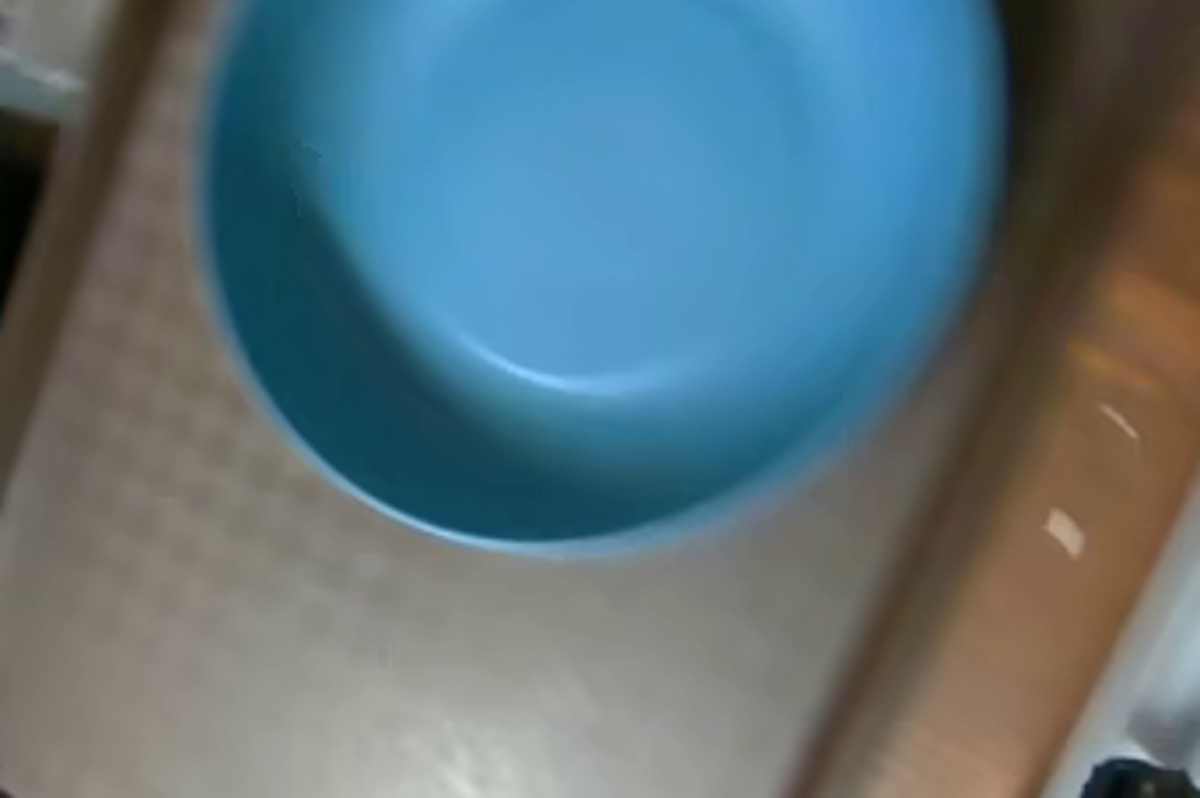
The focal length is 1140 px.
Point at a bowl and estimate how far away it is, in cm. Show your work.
Location: (603, 141)
Opposite edges: (201, 189), (995, 189)
Size in the image = 995 - 201 = 794 px
True size ≈ 20.1 cm
Depth = focal length · true size / size in the image = 1140 · 20.1 / 794 = 28.9 cm
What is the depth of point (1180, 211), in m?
0.269
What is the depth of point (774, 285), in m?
0.298
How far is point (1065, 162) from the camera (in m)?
0.279
